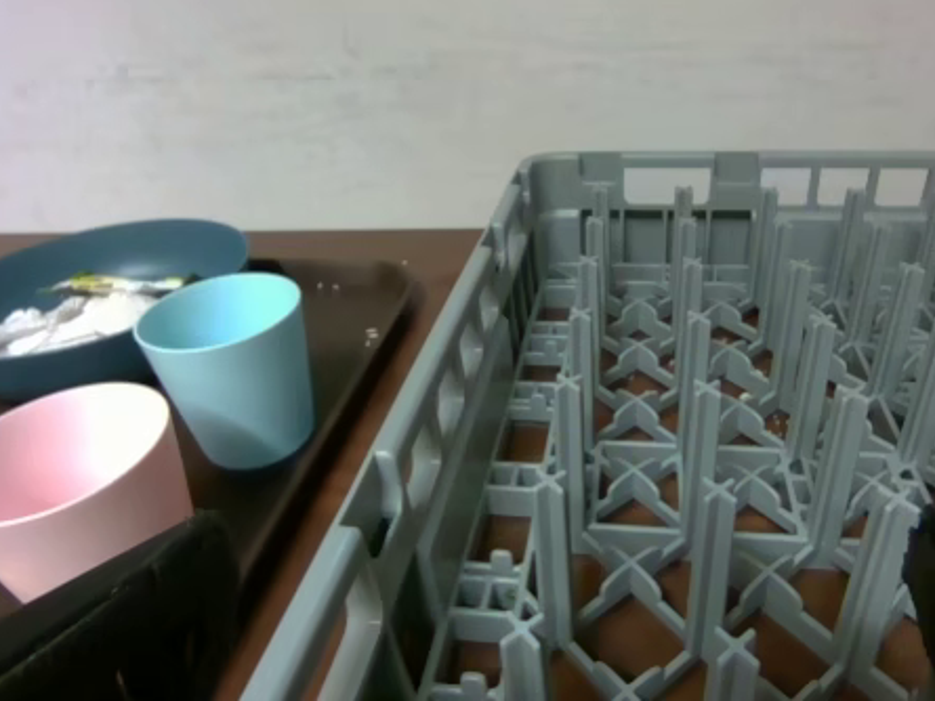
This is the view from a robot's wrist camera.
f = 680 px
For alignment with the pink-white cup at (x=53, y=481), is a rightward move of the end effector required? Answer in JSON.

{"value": false}

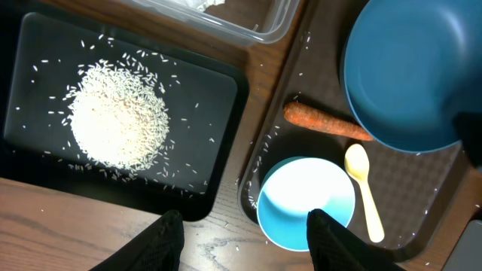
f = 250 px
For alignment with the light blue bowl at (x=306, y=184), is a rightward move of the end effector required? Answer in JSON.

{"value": true}

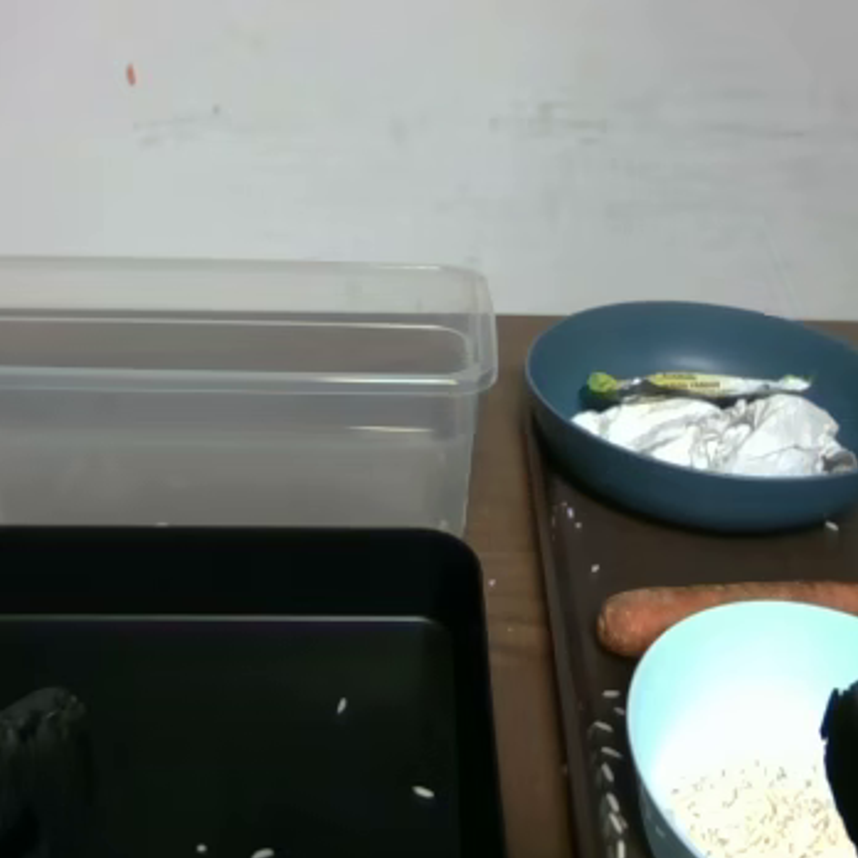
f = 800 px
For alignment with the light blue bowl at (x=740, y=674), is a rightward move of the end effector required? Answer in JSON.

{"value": true}

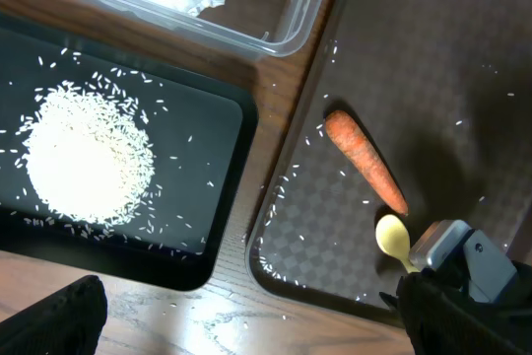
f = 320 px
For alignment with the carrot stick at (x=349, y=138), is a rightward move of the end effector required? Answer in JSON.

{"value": true}

